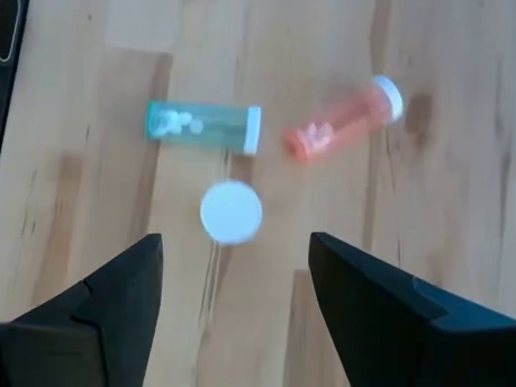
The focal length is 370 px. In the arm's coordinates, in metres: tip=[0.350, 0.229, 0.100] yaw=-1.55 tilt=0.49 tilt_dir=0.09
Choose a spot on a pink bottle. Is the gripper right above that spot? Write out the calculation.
Pink bottle: pixel (371, 109)
Spot straight below the gripper: (237, 244)
Offset right in the image ≈ 0.083 m
Offset up in the image ≈ 0.076 m
Image right, in the arm's axes = (cos(yaw), sin(yaw)) = (cos(-1.55), sin(-1.55)) = (0.021, -1.000)
Image up, in the arm's axes = (-sin(yaw), cos(yaw)) = (1.000, 0.021)
Move = offset right × image right + offset up × image up = 0.083 × (0.021, -1.000) + 0.076 × (1.000, 0.021) = (0.078, -0.081) m
Target = tip + move = (0.350, 0.229) + (0.078, -0.081) = (0.428, 0.148) m
Distance to move = √(0.078² + (-0.081)²) = 0.112 m
Lined up (within 0.02 m)? 0.112 ≥ 0.02, so no
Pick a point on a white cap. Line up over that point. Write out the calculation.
White cap: pixel (231, 207)
Spot straight below the gripper: (237, 244)
Offset right in the image ≈ -0.003 m
Offset up in the image ≈ 0.015 m
Image right, in the arm's axes = (cos(yaw), sin(yaw)) = (cos(-1.55), sin(-1.55)) = (0.021, -1.000)
Image up, in the arm's axes = (-sin(yaw), cos(yaw)) = (1.000, 0.021)
Move = offset right × image right + offset up × image up = -0.003 × (0.021, -1.000) + 0.015 × (1.000, 0.021) = (0.015, 0.003) m
Target = tip + move = (0.350, 0.229) + (0.015, 0.003) = (0.365, 0.232) m
Distance to move = √(0.015² + 0.003²) = 0.015 m
Lined up already (within 0.02 m)? 0.015 < 0.02, so yes
